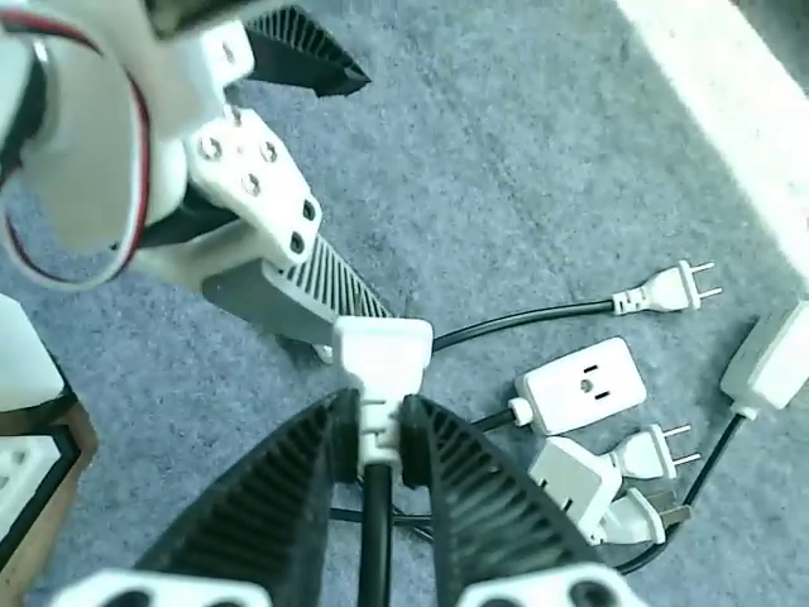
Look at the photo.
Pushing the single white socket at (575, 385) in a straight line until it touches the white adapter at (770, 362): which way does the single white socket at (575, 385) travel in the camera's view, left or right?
right
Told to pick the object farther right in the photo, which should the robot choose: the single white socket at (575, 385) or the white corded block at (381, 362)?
the single white socket
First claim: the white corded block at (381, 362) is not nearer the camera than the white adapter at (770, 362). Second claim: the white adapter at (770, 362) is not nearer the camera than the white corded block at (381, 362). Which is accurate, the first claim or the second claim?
the second claim
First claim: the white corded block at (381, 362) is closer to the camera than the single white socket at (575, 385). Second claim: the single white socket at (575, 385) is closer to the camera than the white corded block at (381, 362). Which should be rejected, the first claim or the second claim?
the second claim
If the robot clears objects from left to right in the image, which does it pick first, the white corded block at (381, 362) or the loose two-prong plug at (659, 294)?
the white corded block
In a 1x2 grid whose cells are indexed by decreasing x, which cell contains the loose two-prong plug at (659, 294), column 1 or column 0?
column 0
